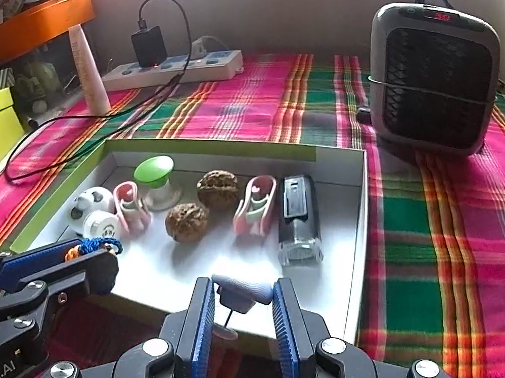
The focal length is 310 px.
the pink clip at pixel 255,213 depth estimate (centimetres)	21.1
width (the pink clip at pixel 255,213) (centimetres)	2.4
